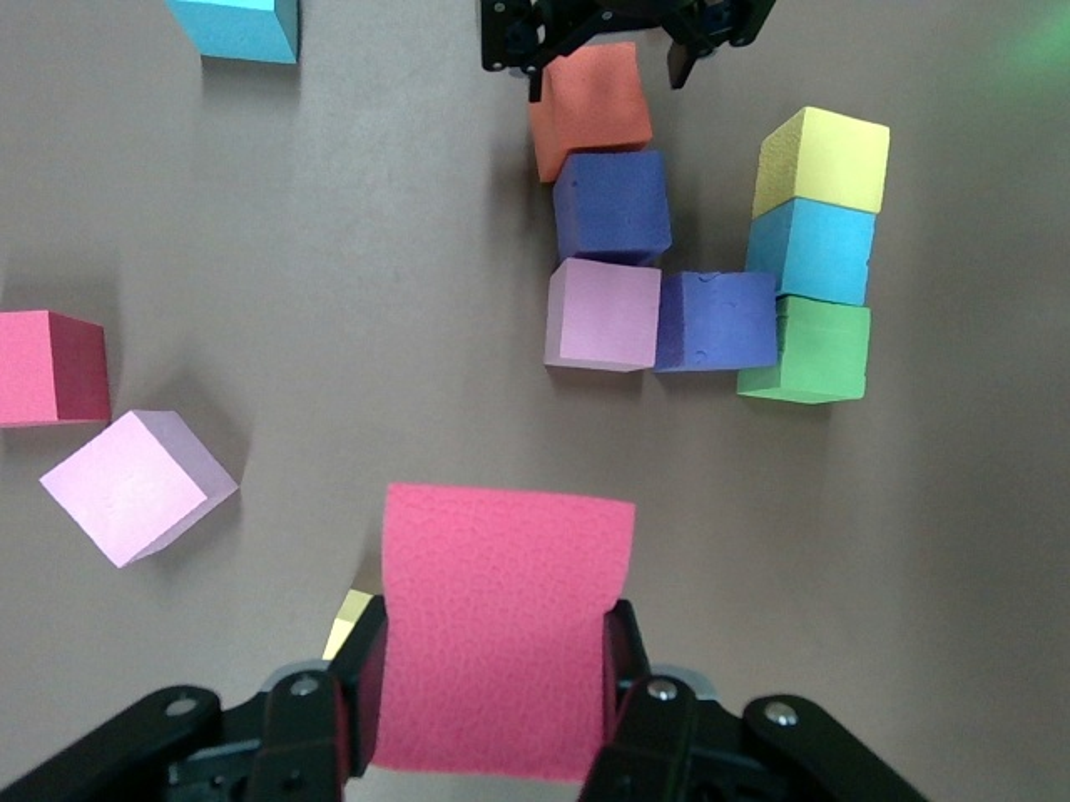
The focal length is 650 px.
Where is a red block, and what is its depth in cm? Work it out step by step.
Location: (54, 366)
Endpoints: (55, 313), (55, 423)
Size in pixels = 423 − 313 = 110 px
Real size ≈ 6.0 cm
Distance from the camera = focal length × real size / size in pixels = 650 × 6.0 / 110 = 35.5 cm
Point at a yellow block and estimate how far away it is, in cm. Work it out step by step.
Location: (826, 157)
Endpoints: (759, 158), (885, 174)
Size in pixels = √((885 − 759)² + (174 − 158)²) = 127 px
Real size ≈ 8.4 cm
Distance from the camera = focal length × real size / size in pixels = 650 × 8.4 / 127 = 43.0 cm
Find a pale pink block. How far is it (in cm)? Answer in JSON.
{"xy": [142, 480], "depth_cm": 35.1}
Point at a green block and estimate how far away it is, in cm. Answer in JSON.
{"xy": [823, 338], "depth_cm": 41.3}
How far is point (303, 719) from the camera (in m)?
0.104
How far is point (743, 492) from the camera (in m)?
0.467
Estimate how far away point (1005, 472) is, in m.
0.500
